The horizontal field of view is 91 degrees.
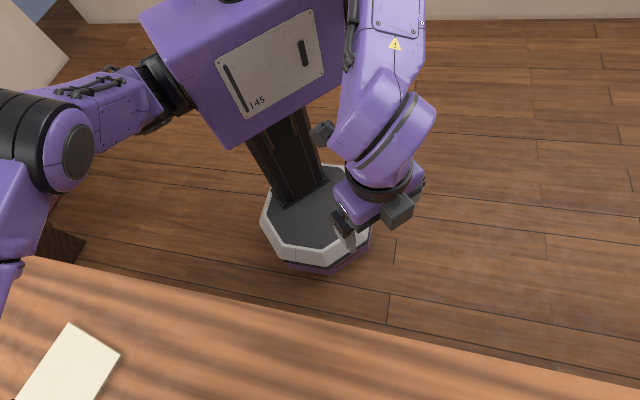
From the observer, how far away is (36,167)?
27.3 centimetres

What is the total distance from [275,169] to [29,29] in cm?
260.6

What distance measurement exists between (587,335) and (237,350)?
1354 mm

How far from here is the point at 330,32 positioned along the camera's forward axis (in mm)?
608

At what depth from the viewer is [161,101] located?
1.799ft

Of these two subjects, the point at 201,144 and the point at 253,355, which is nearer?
the point at 253,355

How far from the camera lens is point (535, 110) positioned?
5.540 feet

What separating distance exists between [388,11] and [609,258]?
160.8 centimetres

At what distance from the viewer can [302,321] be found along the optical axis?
0.569 metres

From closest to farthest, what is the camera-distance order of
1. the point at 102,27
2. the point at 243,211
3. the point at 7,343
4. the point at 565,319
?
1. the point at 7,343
2. the point at 565,319
3. the point at 243,211
4. the point at 102,27

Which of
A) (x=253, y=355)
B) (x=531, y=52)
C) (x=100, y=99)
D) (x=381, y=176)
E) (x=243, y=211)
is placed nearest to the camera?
(x=381, y=176)

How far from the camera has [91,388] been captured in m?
0.566

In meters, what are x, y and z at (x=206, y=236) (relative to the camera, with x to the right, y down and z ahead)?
(-0.599, 0.193, 1.653)

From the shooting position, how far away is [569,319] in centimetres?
123.0

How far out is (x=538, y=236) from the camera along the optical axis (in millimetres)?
1390

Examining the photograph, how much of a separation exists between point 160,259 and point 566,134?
2185 millimetres

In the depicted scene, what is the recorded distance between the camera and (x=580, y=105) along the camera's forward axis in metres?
1.659

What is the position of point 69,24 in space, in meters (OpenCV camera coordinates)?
(-2.316, -1.622, 2.894)

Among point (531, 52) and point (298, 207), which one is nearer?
point (298, 207)

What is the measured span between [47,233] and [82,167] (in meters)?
1.668

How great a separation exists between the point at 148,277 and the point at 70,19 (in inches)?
113.29

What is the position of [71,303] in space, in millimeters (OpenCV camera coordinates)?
(-522, 217, 658)

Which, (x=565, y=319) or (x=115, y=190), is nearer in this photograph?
(x=565, y=319)
